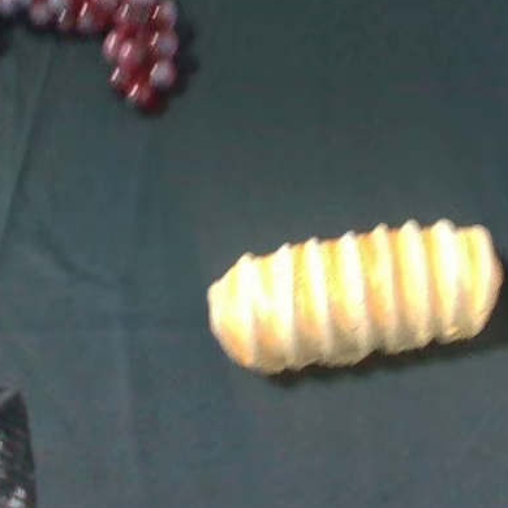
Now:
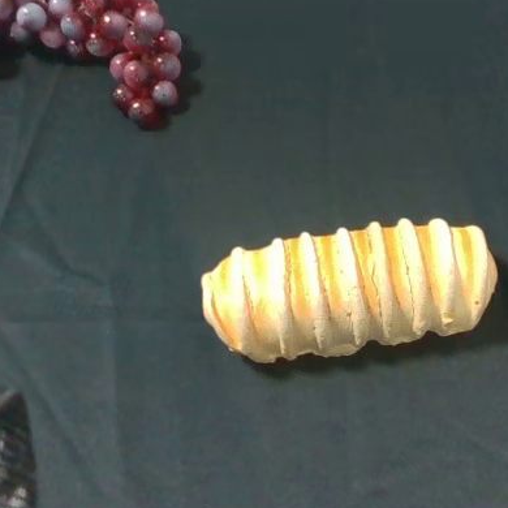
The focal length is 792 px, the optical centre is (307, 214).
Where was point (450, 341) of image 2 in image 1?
[453, 345]
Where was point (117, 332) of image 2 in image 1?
[128, 339]
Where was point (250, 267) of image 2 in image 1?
[258, 281]
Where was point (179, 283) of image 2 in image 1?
[185, 286]
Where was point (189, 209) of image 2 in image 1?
[192, 204]
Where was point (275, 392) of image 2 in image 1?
[284, 400]
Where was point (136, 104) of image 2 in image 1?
[132, 91]
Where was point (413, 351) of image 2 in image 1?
[418, 356]
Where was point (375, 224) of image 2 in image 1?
[382, 229]
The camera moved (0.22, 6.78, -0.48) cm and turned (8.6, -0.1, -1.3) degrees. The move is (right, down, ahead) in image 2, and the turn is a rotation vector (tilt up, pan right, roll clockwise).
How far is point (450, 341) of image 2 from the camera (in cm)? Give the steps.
Same point in image 1: (453, 345)
Lens distortion: small
With the camera's turn undone = (453, 345) rotated by (-8.6, 0.1, 1.3) degrees = (455, 475)
Disparity in y = 475 − 341 = 134 px
Pixels from centre = 475 − 214 = 261 px
Depth = (focal length × move down − pixels from centre × move ahead) / disparity = (792 × 6.78 − 261 × (-0.48)) / 134 = (5369.76 − (-125.28)) / 134 = 5495.04 / 134 = 41.0 cm
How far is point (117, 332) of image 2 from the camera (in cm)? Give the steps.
Same point in image 1: (128, 339)
Lens distortion: small
With the camera's turn undone = (128, 339) rotated by (-8.6, 0.1, 1.3) degrees = (119, 460)
Disparity in y = 460 − 332 = 128 px
Pixels from centre = 460 − 214 = 246 px
Depth = (focal length × move down − pixels from centre × move ahead) / disparity = (792 × 6.78 − 246 × (-0.48)) / 128 = (5369.76 − (-118.08)) / 128 = 5487.84 / 128 = 42.9 cm
